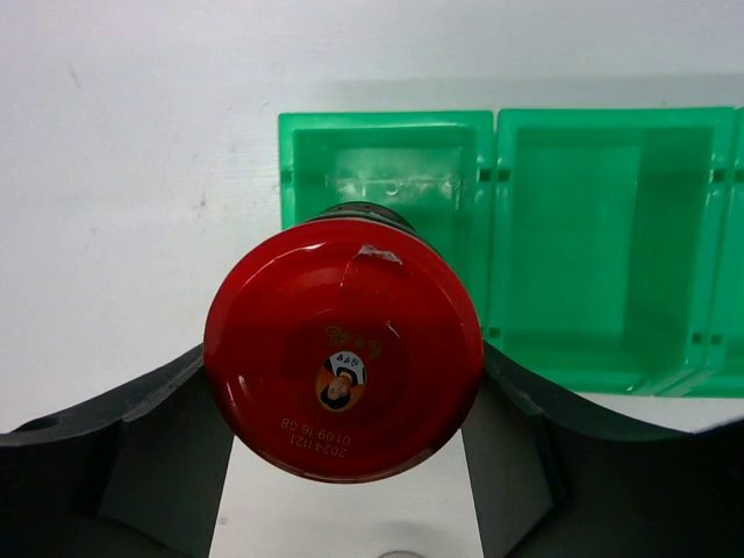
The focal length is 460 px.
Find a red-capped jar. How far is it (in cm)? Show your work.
Pixel: (344, 342)
Endpoints: (222, 412), (465, 290)
Size in pixels = √((465 − 222)² + (412 − 290)²) = 272 px
Real size ≈ 6.6 cm
Depth = focal length × real size ÷ size in pixels = 460 × 6.6 ÷ 272 = 11.2 cm
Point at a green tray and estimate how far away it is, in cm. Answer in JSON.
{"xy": [582, 238], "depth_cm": 31.9}
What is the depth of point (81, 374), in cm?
38.7
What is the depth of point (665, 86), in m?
0.30
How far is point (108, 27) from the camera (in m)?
0.33
